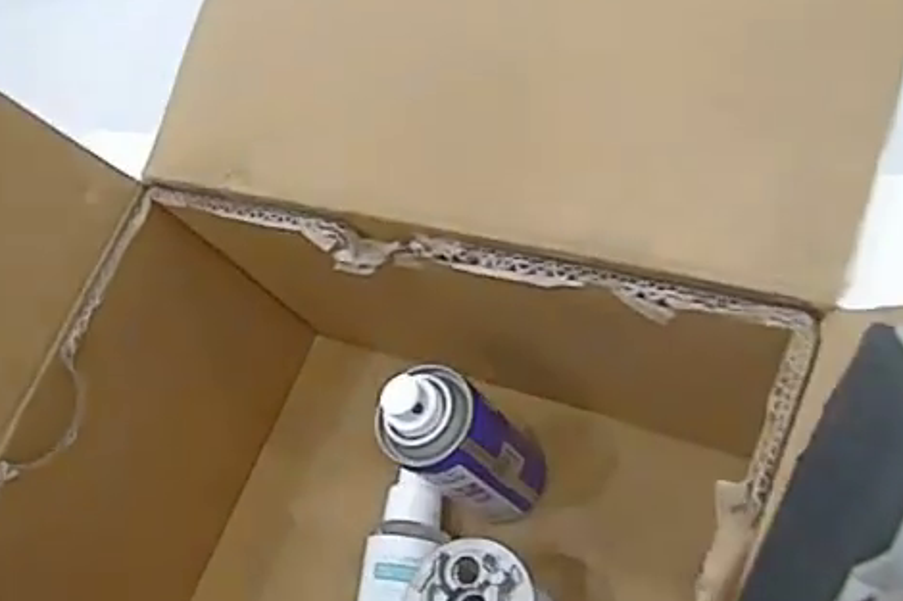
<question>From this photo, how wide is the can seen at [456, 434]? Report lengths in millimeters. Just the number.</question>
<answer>41</answer>
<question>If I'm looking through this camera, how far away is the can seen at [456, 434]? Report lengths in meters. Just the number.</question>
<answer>0.359</answer>
